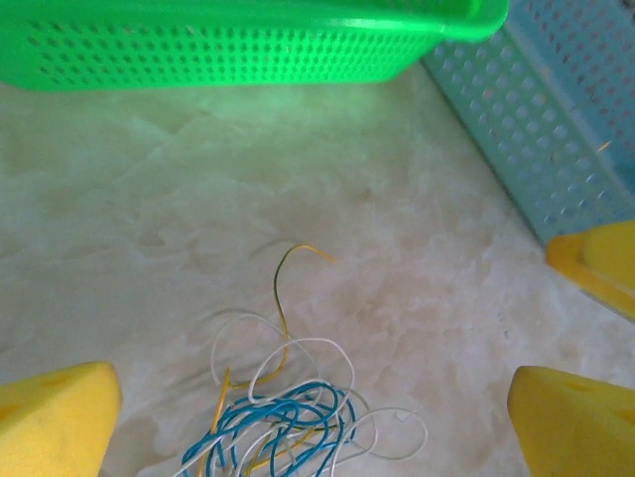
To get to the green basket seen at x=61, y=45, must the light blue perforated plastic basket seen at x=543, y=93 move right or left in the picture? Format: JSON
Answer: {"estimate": "left"}
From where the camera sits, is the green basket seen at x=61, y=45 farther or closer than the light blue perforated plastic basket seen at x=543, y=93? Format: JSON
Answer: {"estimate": "closer"}
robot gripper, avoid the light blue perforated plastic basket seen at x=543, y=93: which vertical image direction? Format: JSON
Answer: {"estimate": "down"}
